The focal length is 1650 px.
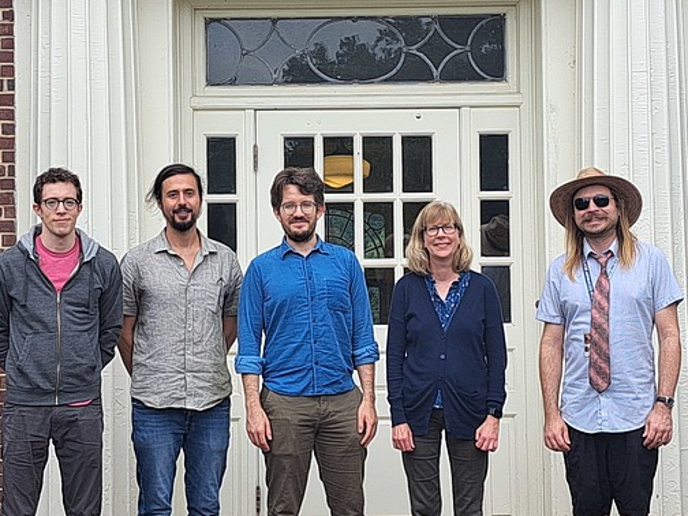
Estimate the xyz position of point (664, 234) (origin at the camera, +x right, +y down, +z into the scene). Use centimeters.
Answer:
(149, -11, 769)

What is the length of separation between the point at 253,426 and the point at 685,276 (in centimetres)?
233

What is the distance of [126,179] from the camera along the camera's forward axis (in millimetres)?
7740

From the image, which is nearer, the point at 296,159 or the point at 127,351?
the point at 127,351

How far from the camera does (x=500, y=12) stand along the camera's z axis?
8461mm

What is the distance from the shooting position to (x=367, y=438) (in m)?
6.82

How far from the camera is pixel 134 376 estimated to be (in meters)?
6.93

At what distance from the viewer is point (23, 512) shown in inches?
260

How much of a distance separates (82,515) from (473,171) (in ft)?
9.26

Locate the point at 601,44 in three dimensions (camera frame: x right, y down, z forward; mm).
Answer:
(1217, -1011, 7796)

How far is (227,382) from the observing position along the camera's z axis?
22.9 feet

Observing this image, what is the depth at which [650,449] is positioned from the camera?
21.7ft

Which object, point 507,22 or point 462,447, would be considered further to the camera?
point 507,22

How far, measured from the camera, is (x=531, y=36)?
8.36 m

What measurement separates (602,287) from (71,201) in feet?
7.07

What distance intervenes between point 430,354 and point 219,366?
2.98 ft

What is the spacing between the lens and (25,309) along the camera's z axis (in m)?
6.61

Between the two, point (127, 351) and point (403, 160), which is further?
point (403, 160)

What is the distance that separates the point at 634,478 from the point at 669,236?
1.51 metres

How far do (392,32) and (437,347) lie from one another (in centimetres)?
230

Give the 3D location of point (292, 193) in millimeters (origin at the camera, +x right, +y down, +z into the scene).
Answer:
(-210, -266, 6763)
